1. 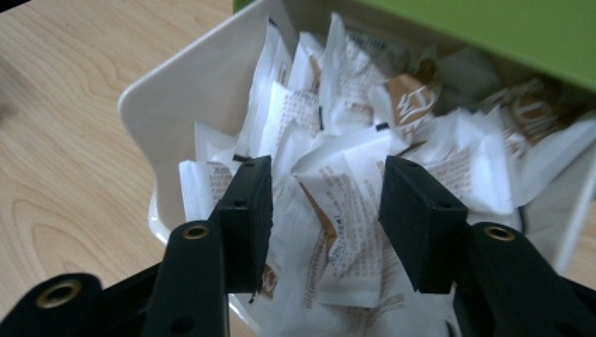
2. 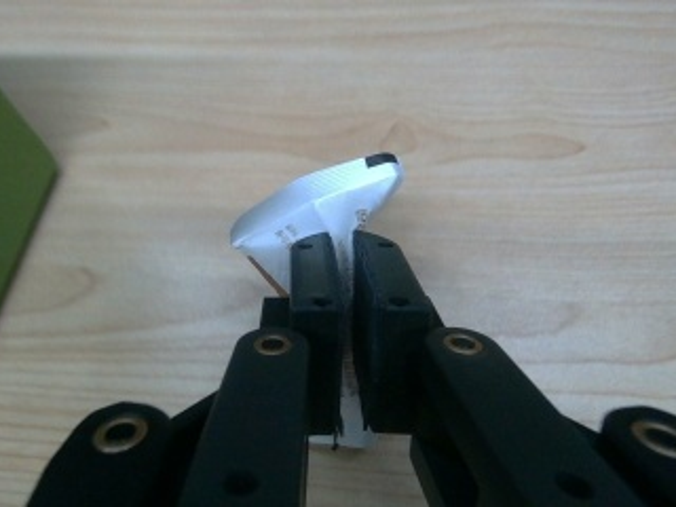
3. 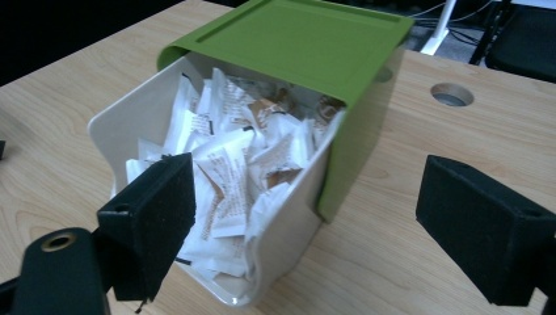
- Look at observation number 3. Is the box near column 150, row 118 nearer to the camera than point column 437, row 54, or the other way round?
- The box near column 150, row 118.
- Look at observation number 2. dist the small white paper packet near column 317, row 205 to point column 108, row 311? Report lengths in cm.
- About 7.1 cm.
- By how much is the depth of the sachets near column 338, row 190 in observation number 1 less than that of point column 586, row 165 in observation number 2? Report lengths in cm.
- 3.4 cm.
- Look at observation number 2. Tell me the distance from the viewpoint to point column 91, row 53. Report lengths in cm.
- About 18.1 cm.
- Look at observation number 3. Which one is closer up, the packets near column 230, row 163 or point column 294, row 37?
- The packets near column 230, row 163.
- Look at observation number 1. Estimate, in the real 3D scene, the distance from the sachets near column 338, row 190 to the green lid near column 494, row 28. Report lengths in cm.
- About 7.5 cm.
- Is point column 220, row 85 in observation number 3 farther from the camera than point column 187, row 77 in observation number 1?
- Yes.
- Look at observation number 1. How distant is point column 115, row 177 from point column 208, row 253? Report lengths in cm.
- About 19.3 cm.
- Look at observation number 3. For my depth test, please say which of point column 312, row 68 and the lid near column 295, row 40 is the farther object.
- The lid near column 295, row 40.
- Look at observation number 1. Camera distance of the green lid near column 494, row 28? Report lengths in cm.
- About 10.0 cm.
